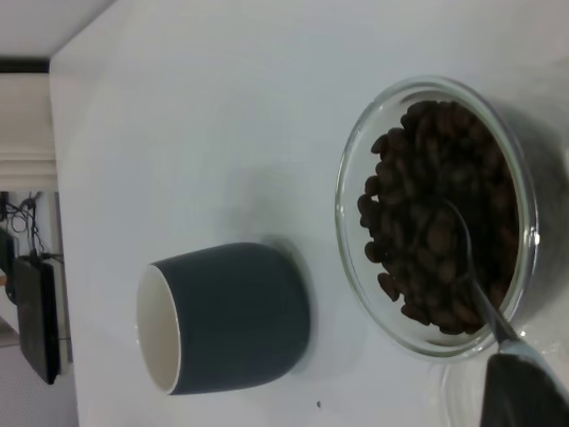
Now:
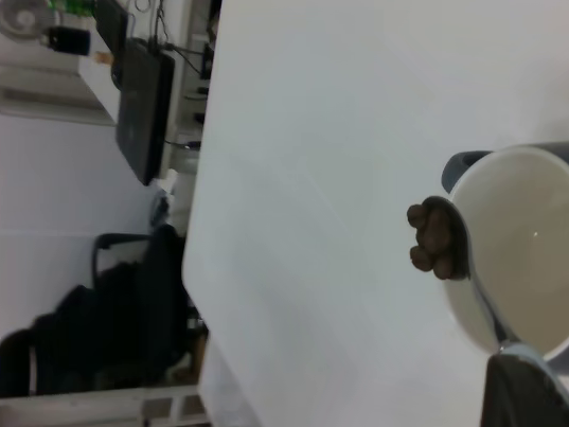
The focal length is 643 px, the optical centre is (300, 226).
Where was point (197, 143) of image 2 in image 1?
hidden
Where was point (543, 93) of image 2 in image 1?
[215, 229]
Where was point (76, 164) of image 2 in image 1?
out of view
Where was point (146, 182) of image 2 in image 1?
[51, 381]
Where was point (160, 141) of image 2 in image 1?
[55, 340]
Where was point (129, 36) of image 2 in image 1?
[17, 256]
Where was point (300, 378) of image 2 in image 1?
out of view
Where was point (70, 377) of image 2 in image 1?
out of view
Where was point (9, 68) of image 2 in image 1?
out of view
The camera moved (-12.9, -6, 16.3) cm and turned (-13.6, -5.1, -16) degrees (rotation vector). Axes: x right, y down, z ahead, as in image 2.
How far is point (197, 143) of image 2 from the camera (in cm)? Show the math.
Same point in image 1: hidden, so can't triangulate
Estimated depth ≈ 132.0 cm
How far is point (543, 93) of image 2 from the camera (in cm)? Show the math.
Same point in image 1: (215, 229)
Lens distortion: small
Corrected for the turn = (215, 229) rotated by (13.6, 5.1, 16) degrees = (295, 60)
Disparity in x = 295 - 543 = -248 px
Pixels from centre = 295 - 300 = -5 px
Depth = (focal length · move right - pixels from centre · move ahead) / disparity = (643 · (-12.9) - (-5) · 16.3) / (-248) = (-8294.7 - (-81.5)) / (-248) = -8213.2 / (-248) = 33.1 cm
